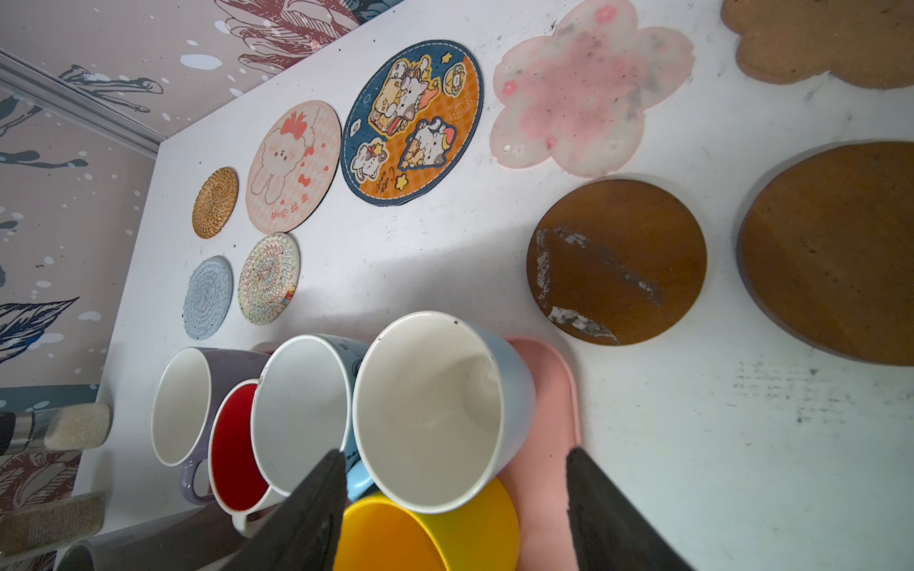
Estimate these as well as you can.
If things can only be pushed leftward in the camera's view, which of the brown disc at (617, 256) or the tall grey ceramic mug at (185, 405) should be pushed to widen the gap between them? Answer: the tall grey ceramic mug
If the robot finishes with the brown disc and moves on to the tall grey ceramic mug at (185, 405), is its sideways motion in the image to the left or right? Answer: left
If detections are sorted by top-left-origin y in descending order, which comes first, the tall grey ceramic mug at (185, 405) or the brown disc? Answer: the tall grey ceramic mug
